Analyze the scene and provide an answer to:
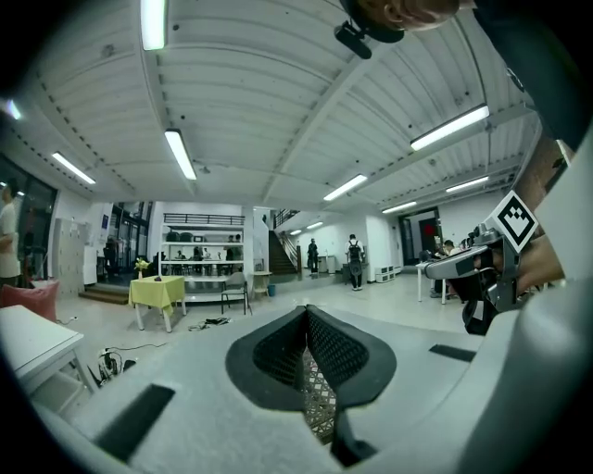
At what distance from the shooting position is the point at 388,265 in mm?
4825

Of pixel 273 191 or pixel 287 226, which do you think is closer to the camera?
pixel 273 191

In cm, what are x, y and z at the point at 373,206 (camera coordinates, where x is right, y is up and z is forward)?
(263.1, 112.8, 481.9)

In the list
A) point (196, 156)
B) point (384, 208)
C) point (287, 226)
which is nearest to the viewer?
point (196, 156)

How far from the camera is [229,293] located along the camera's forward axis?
2346mm

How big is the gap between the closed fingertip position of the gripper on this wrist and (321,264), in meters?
5.762

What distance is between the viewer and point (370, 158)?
2.360m

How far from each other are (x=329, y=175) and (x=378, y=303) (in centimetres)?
297.1

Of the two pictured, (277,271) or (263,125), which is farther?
(277,271)

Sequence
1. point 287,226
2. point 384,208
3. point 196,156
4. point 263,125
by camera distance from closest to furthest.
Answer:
point 263,125 → point 196,156 → point 384,208 → point 287,226

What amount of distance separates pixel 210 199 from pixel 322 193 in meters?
3.136

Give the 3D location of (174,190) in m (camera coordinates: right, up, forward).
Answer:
(-3.329, 1.229, 2.810)

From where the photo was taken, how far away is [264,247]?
5.778 metres

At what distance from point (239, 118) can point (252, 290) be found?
3479mm

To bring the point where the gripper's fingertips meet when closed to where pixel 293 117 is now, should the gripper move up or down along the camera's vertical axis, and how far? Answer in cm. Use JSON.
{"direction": "up", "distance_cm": 162.3}

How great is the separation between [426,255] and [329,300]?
253.0 cm

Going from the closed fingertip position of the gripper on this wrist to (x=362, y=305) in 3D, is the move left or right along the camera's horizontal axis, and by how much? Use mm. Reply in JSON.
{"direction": "right", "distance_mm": 1190}

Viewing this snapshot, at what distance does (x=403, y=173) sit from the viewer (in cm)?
275.4

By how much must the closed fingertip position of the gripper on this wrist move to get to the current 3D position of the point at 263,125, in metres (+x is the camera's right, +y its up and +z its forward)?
(-0.543, 1.590, 1.480)

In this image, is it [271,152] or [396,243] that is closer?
[271,152]

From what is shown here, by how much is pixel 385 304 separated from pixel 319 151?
3.163m

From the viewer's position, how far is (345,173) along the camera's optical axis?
2899 mm

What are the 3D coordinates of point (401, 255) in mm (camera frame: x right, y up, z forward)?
(4278, -810, 5332)

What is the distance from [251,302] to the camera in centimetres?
306.5

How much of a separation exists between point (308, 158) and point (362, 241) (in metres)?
3.331

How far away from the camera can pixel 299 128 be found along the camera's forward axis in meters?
1.696

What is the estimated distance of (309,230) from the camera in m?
6.121
